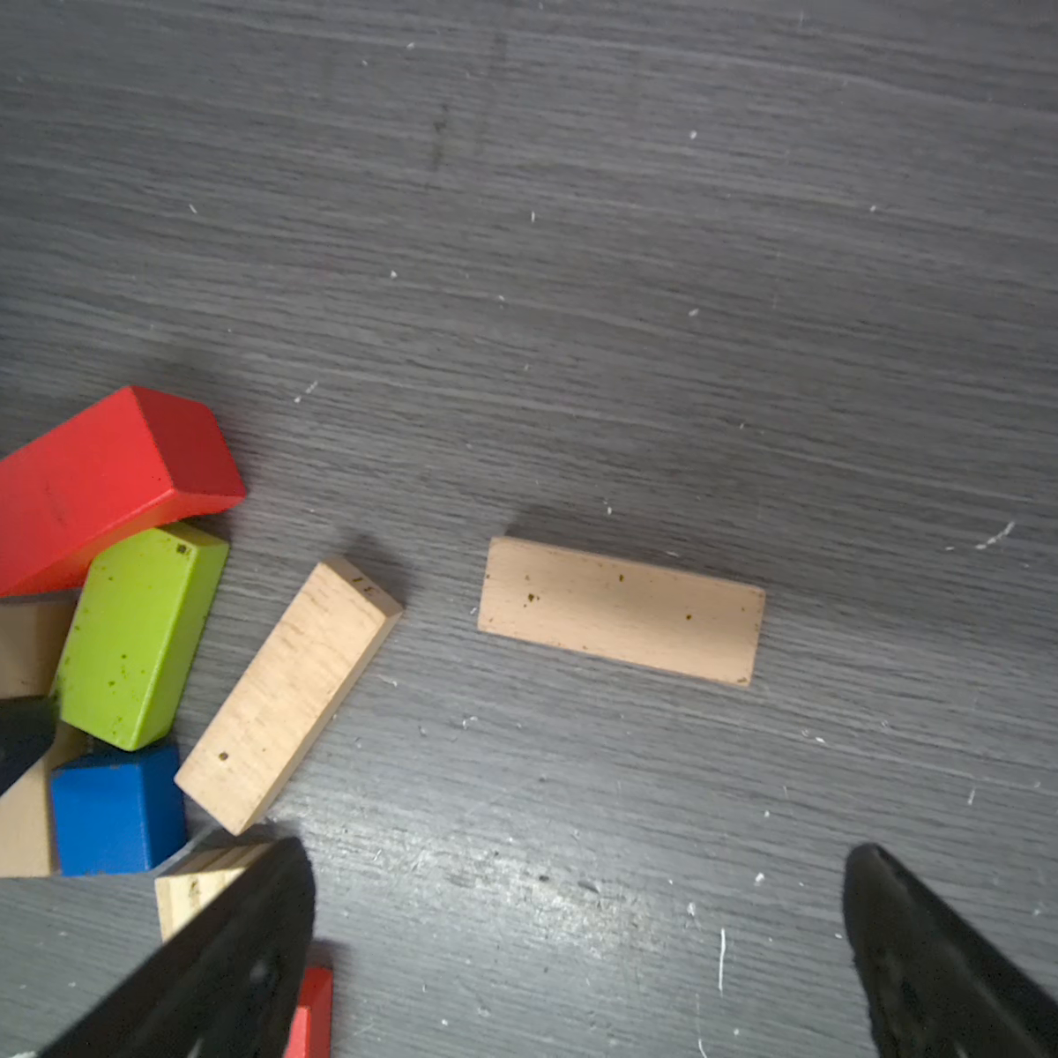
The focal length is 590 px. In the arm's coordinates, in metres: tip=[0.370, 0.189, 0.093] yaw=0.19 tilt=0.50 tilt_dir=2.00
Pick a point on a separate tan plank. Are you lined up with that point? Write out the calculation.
Separate tan plank: at (324, 641)
Where the gripper would land: (614, 724)
Error right in the picture ≈ -0.078 m
Error up in the picture ≈ 0.023 m
Picture right, in the arm's axes = (cos(yaw), sin(yaw)) = (cos(0.19), sin(0.19)) = (0.982, 0.189)
Picture up, in the arm's axes = (-sin(yaw), cos(yaw)) = (-0.189, 0.982)
Move = error right × picture right + error up × picture up = -0.078 × (0.982, 0.189) + 0.023 × (-0.189, 0.982) = (-0.081, 0.008) m
New position = tip + move = (0.370, 0.189) + (-0.081, 0.008) = (0.289, 0.197) m
Length of the move = √((-0.081)² + 0.008²) = 0.081 m
Lined up (within 0.02 m)? 0.081 ≥ 0.02, so no
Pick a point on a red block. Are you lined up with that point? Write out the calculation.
Red block: at (136, 468)
Where the gripper would land: (614, 724)
Error right in the picture ≈ -0.119 m
Error up in the picture ≈ 0.068 m
Picture right, in the arm's axes = (cos(yaw), sin(yaw)) = (cos(0.19), sin(0.19)) = (0.982, 0.189)
Picture up, in the arm's axes = (-sin(yaw), cos(yaw)) = (-0.189, 0.982)
Move = error right × picture right + error up × picture up = -0.119 × (0.982, 0.189) + 0.068 × (-0.189, 0.982) = (-0.130, 0.044) m
New position = tip + move = (0.370, 0.189) + (-0.130, 0.044) = (0.240, 0.233) m
Length of the move = √((-0.130)² + 0.044²) = 0.137 m
Lined up (within 0.02 m)? 0.137 ≥ 0.02, so no
